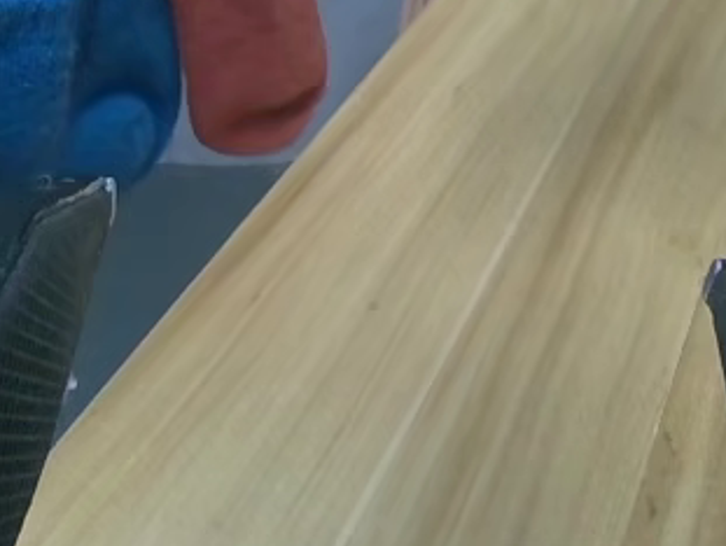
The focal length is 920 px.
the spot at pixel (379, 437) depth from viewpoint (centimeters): 33
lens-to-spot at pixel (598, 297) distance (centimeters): 36
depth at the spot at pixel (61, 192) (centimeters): 9
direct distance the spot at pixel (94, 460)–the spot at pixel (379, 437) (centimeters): 10
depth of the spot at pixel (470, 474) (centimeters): 32
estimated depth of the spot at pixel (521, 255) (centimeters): 37
